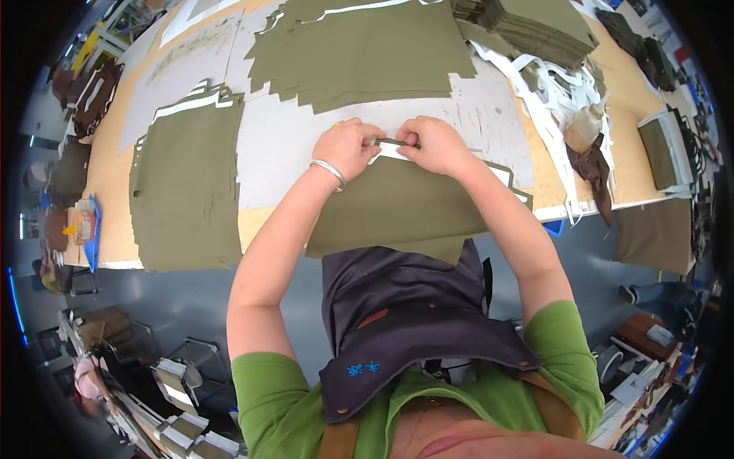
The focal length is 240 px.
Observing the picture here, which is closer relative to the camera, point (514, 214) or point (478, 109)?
point (514, 214)

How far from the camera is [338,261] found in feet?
1.657

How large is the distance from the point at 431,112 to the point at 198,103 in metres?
0.504

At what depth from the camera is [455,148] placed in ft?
0.924

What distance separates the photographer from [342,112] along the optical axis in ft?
1.225

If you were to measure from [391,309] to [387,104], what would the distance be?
0.369 m

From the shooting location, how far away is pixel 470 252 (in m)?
0.496

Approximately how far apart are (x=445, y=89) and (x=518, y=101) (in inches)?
6.18

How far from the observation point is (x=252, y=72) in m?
0.383

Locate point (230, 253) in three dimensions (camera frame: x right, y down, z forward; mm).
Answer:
(-257, 52, 380)

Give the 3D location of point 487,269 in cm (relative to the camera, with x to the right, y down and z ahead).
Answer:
(27.8, 10.3, 50.1)

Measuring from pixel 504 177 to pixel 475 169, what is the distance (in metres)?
0.118

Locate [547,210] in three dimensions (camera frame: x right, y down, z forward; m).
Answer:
(0.326, -0.028, 0.341)

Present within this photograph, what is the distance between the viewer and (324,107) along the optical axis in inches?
14.71

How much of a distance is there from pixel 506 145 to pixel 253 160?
1.488ft

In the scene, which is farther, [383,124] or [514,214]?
[383,124]

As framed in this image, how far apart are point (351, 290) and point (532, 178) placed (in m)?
0.406

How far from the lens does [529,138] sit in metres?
0.349

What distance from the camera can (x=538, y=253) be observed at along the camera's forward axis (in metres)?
0.243

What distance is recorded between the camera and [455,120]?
0.360 meters
